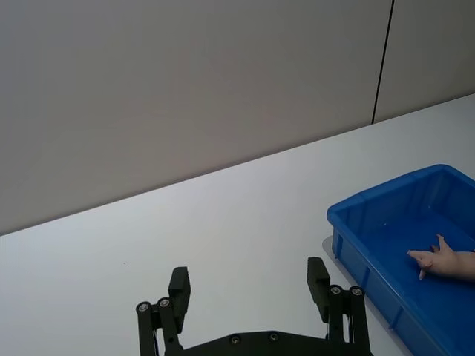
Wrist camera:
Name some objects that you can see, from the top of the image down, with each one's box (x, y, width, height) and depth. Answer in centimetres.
blue plastic bin: [327, 165, 148, 191], 37.6 cm
pink toy pig: [407, 234, 68, 47], 30.6 cm

